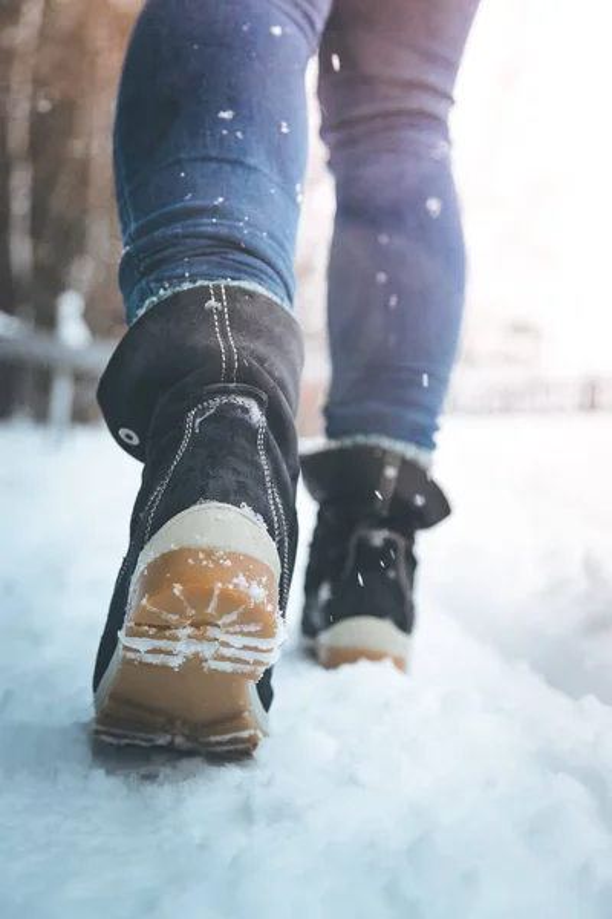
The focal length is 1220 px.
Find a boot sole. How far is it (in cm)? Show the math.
Pixel: (195, 637)
Opposite edges: (164, 745), (234, 509)
Span in pixels = √((234 − 164)² + (745 − 509)²) = 246 px
Physical span ≈ 14.6 cm
Distance = focal length × physical span ÷ span in pixels = 1220 × 14.6 ÷ 246 = 72.4 cm
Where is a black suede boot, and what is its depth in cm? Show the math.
Pixel: (204, 520)
Opposite edges: (185, 745), (222, 285)
Span in pixels = √((222 − 185)² + (745 − 285)²) = 461 px
Physical span ≈ 28.9 cm
Distance = focal length × physical span ÷ span in pixels = 1220 × 28.9 ÷ 461 = 76.5 cm
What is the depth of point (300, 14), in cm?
89.3
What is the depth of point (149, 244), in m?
0.840
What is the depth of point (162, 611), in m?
0.703
